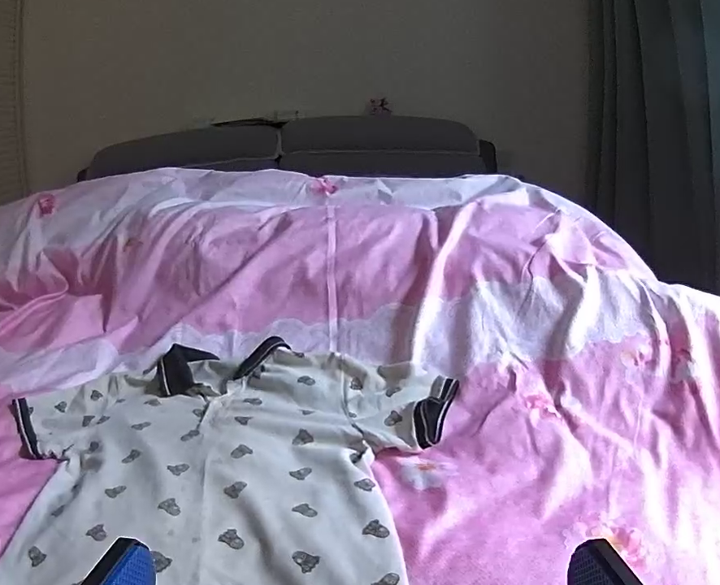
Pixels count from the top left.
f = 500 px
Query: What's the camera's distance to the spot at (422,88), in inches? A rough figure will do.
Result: Approx. 94 in
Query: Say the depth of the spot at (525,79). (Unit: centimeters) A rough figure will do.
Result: Approx. 240 cm
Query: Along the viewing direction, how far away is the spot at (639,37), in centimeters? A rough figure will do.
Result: Approx. 181 cm
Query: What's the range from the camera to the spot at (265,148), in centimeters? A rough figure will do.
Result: Approx. 214 cm
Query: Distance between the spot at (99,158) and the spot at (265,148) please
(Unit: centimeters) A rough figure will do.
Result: Approx. 80 cm
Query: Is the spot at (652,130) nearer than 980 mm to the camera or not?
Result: No
